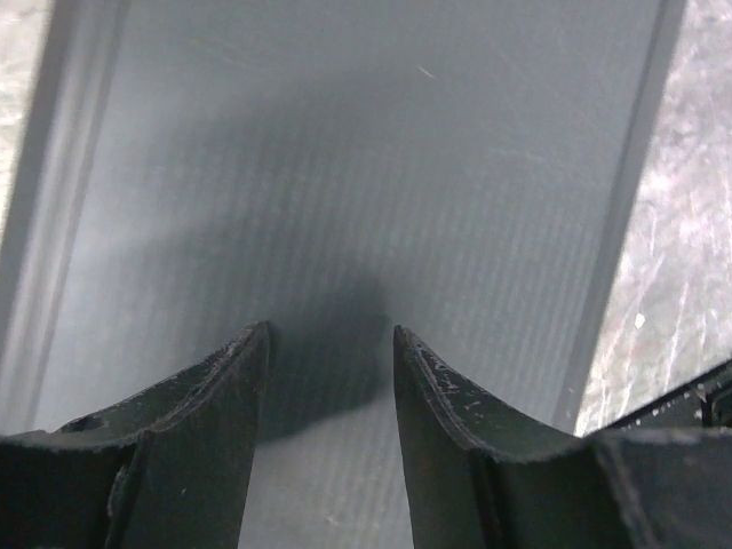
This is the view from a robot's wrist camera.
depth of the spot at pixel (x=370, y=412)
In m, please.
0.168 m

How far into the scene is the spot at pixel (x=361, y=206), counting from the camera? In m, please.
0.164 m

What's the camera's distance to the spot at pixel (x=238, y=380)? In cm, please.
10.9 cm

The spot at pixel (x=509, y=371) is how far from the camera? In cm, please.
18.3 cm

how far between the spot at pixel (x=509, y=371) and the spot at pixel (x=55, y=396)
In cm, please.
14.7 cm

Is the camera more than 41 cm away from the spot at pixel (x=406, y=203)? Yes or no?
No

